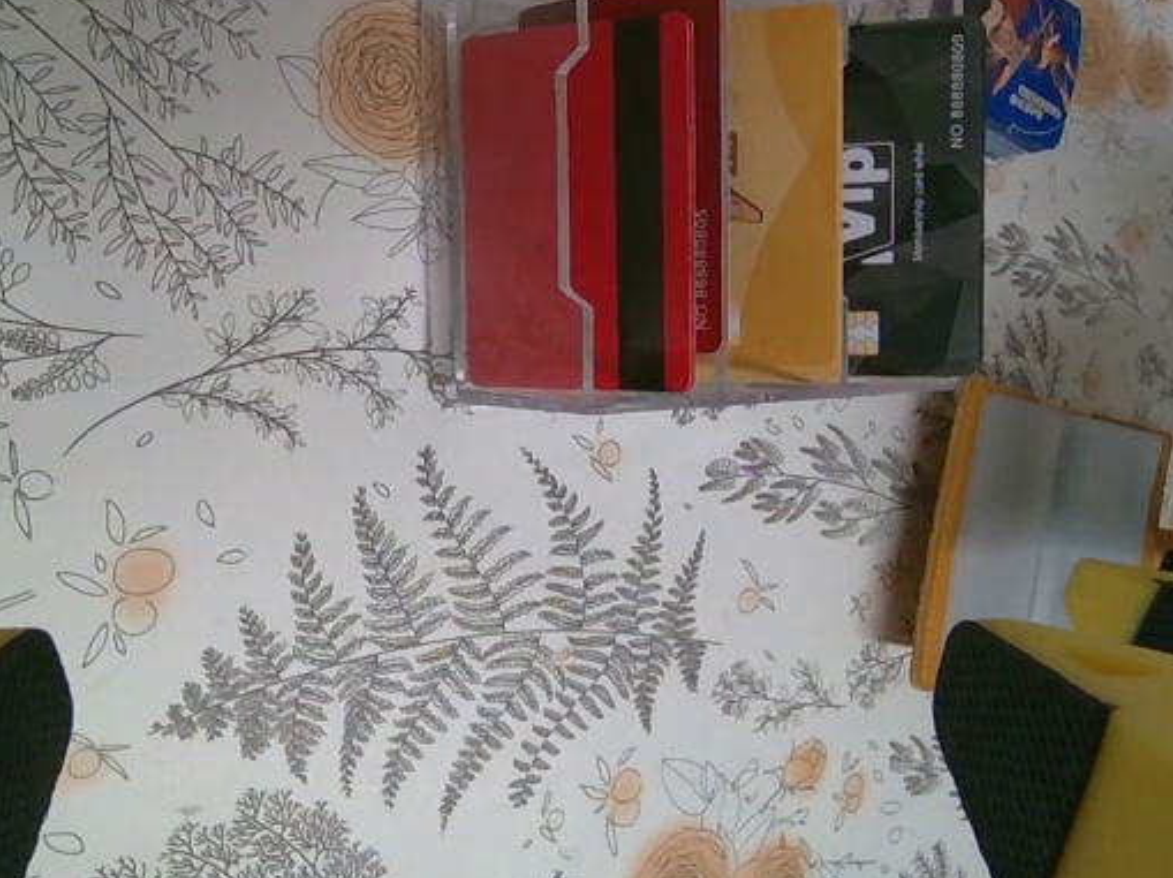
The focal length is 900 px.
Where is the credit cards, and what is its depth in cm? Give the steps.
Location: (660, 199)
Edges: (578, 33), (578, 388)
Apparent size = 388 - 33 = 355 px
Real size ≈ 7.9 cm
Distance = focal length × real size / apparent size = 900 × 7.9 / 355 = 20.0 cm
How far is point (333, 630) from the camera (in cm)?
22.1
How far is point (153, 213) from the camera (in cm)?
19.8
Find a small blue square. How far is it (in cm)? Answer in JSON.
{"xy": [1012, 65], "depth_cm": 28.2}
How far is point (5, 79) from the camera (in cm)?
18.4
